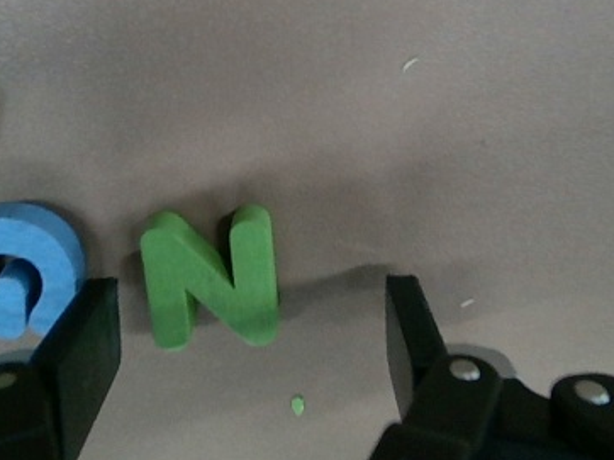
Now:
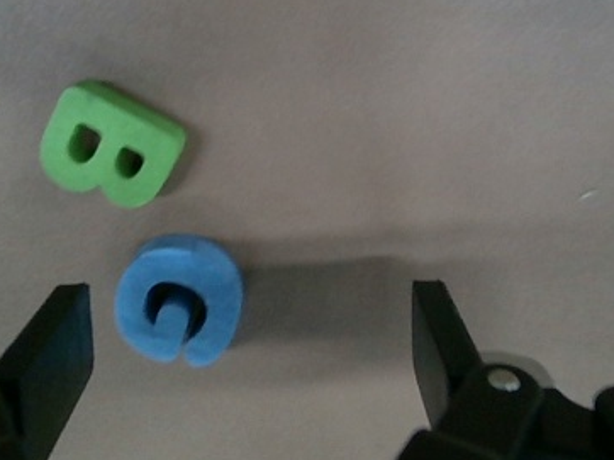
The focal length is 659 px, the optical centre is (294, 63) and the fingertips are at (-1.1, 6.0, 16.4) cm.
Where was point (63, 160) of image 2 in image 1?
out of view
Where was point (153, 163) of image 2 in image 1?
out of view
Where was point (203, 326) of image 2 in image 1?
[41, 293]
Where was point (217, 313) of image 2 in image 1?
[51, 275]
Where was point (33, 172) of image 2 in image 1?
out of view
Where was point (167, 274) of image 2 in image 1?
out of view
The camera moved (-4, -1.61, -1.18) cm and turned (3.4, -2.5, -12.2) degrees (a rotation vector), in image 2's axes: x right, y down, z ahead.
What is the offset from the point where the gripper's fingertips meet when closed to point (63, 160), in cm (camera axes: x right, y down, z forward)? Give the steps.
Match in image 1: out of view, so can't triangulate
Depth by eye ≈ 15.8 cm
Right of the camera = (x − centre x) × depth ÷ focal length = (63 − 294) × 15.8 ÷ 659 = -5.5 cm
Down from the camera = (y − centre y) × depth ÷ focal length = (160 − 63) × 15.8 ÷ 659 = 2.3 cm
Offset = (right, down, depth) − fingertips = (-5.5, 2.3, 15.8) − (-1.1, 6.0, 16.4) = (-4.4, -3.7, -0.6) cm
Would closing now pinch that exact spot? no
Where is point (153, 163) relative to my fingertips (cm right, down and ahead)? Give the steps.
Match in image 1: out of view, so can't triangulate
Depth by eye ≈ 15.6 cm
Right of the camera = (x − centre x) × depth ÷ focal length = (153 − 294) × 15.6 ÷ 659 = -3.3 cm
Down from the camera = (y − centre y) × depth ÷ focal length = (163 − 63) × 15.6 ÷ 659 = 2.4 cm
Offset = (right, down, depth) − fingertips = (-3.3, 2.4, 15.6) − (-1.1, 6.0, 16.4) = (-2.2, -3.6, -0.8) cm
Would closing now pinch that exact spot? no
